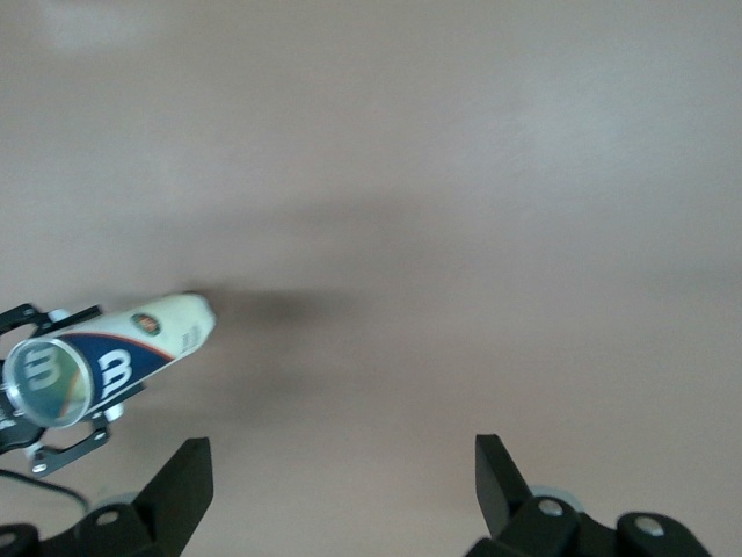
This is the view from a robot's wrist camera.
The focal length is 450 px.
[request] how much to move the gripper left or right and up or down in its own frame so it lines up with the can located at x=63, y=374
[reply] 10.0 inches left, then 1.8 inches down
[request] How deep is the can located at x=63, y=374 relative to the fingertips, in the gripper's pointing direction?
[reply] about 8.6 inches
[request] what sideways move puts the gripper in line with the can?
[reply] 10.0 inches left
